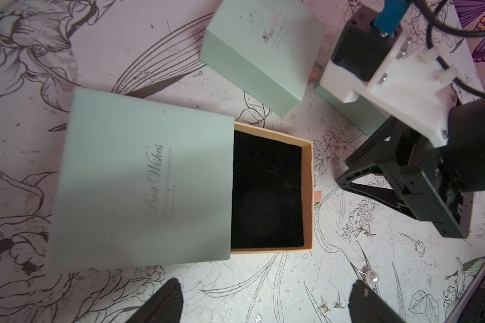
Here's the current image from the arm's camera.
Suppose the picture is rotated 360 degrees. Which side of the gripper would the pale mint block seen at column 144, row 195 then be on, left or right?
Left
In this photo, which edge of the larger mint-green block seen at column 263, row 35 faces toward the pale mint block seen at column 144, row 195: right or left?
Left
